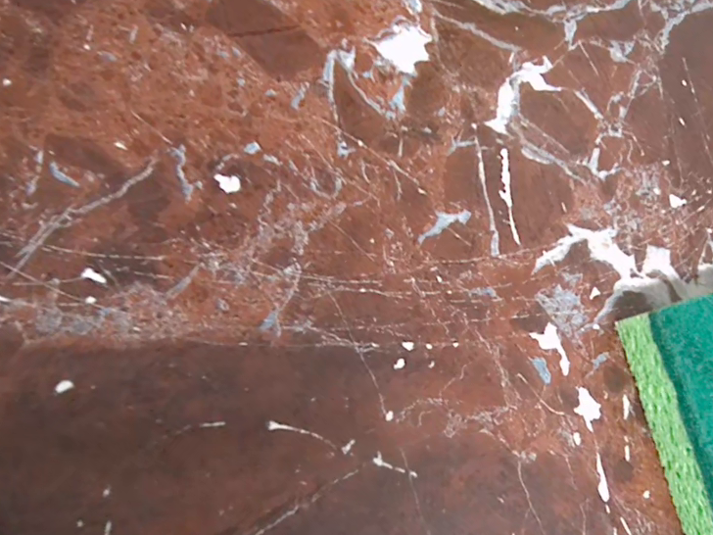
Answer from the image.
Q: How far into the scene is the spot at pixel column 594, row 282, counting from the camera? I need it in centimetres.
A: 22.4cm.
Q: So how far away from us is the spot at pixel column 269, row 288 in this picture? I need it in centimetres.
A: 18.1cm.
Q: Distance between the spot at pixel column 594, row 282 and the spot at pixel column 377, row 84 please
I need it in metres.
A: 0.095m.
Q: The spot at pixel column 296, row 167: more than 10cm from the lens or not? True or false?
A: True.
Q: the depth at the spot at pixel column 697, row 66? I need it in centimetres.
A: 28.5cm.
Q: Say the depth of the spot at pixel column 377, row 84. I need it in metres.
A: 0.218m.
